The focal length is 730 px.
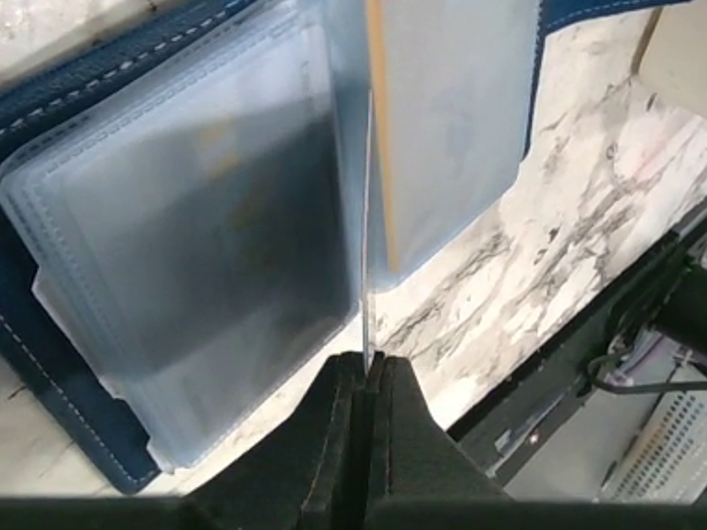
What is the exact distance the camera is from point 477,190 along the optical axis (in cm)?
20.7

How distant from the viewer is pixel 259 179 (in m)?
0.139

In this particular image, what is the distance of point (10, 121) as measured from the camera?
4.16 inches

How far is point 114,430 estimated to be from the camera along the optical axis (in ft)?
0.502

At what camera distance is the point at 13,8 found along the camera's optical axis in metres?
0.102

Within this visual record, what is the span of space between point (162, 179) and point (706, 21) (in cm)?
21.4

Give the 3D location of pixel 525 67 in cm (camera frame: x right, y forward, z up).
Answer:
(4.5, 19.0, 5.2)

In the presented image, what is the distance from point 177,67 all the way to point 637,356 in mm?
531

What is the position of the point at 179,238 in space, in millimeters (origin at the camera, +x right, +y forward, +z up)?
(-30, 130, 4)

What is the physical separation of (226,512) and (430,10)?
112 mm

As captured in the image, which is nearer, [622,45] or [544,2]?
[544,2]

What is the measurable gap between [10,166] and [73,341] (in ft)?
0.124

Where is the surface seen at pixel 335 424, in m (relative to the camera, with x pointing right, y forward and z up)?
(-0.002, 0.102, -0.022)

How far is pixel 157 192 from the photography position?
4.83 inches

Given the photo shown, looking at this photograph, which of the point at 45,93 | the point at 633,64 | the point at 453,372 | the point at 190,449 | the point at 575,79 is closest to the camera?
the point at 45,93

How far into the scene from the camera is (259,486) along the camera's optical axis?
0.081 metres

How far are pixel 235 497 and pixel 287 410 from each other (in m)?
0.144

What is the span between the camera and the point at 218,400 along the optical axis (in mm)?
164

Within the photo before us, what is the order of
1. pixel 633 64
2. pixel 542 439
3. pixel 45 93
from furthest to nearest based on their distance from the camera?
pixel 542 439 > pixel 633 64 > pixel 45 93

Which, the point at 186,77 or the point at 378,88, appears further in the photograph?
the point at 378,88

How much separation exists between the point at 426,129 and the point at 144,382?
0.276 feet

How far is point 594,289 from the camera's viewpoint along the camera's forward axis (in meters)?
0.427
